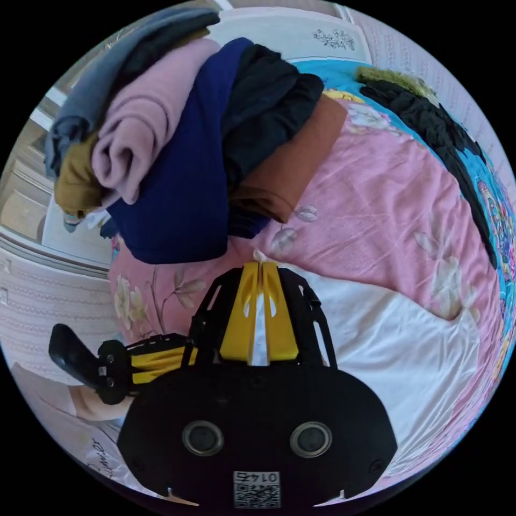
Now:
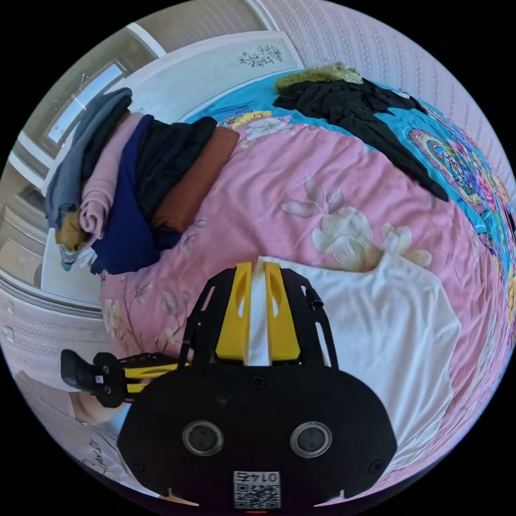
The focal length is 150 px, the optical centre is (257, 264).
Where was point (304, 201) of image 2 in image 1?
[430, 238]
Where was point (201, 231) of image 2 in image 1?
[309, 227]
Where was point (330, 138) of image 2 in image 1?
[437, 168]
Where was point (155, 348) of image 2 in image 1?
hidden
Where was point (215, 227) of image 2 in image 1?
[337, 230]
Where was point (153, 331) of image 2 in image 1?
hidden
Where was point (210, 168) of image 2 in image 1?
[323, 141]
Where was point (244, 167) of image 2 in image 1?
[364, 159]
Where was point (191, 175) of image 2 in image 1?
[304, 140]
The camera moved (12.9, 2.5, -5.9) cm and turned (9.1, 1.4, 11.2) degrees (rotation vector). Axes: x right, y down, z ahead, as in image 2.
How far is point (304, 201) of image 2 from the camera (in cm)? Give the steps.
Match in image 1: (430, 238)
Lens distortion: too large to triangulate
Depth ≈ 16.8 cm
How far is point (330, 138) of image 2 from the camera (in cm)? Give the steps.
Match in image 1: (437, 168)
Lens distortion: too large to triangulate
Depth ≈ 19.2 cm
